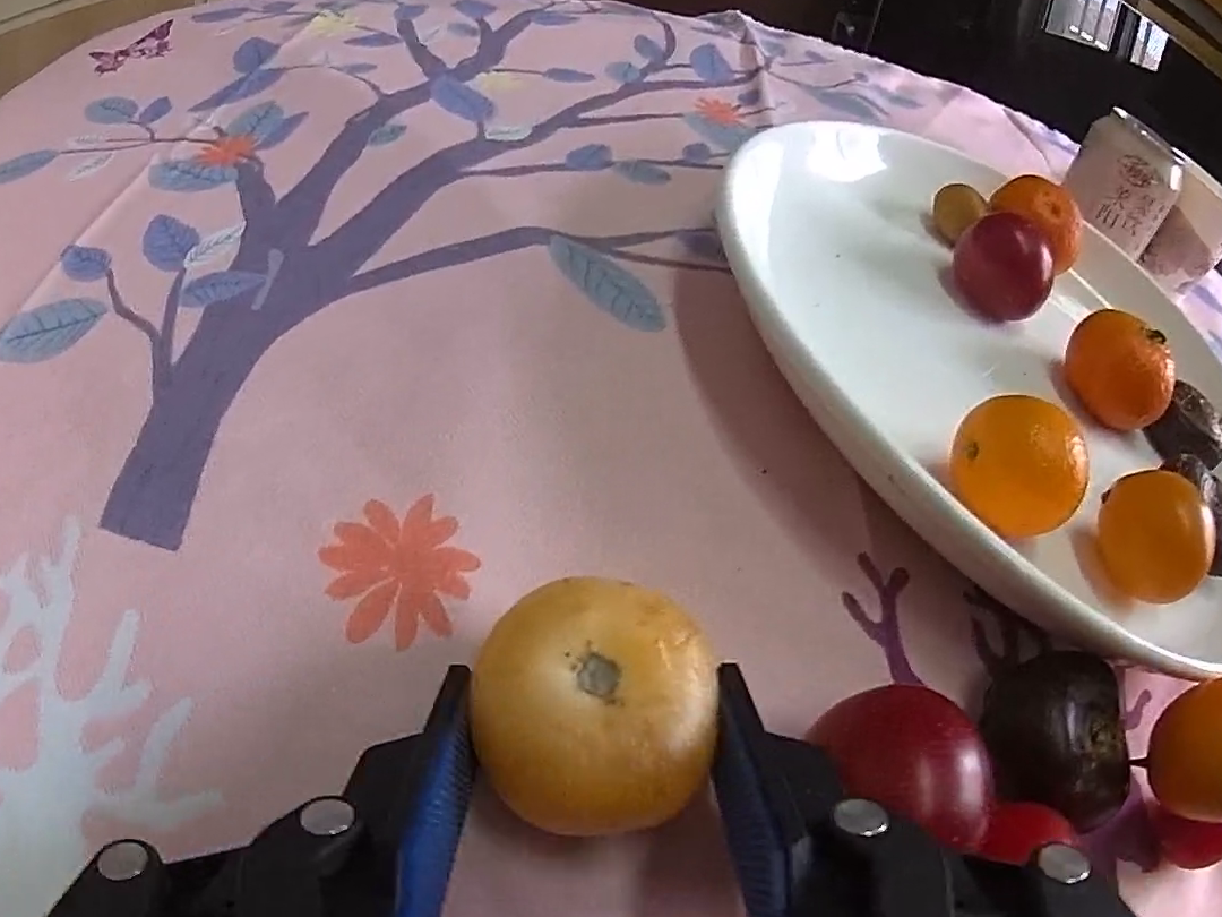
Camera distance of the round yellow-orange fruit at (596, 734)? The depth is 98 mm.
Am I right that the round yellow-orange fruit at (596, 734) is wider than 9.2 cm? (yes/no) No
